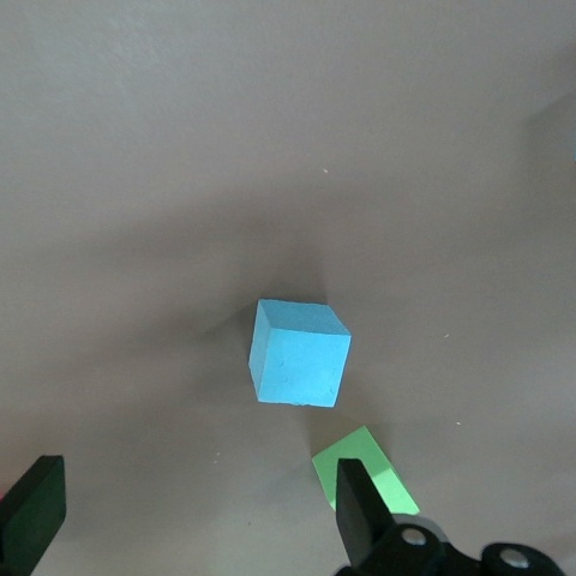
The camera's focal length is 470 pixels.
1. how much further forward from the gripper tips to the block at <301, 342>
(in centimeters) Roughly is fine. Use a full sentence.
In the gripper's forward direction, the gap from the tips to the block at <301, 342> measures 17 centimetres.
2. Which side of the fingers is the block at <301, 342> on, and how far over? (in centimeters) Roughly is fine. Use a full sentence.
For the fingers to line up with the block at <301, 342>, the hand should shift 6 centimetres to the right.
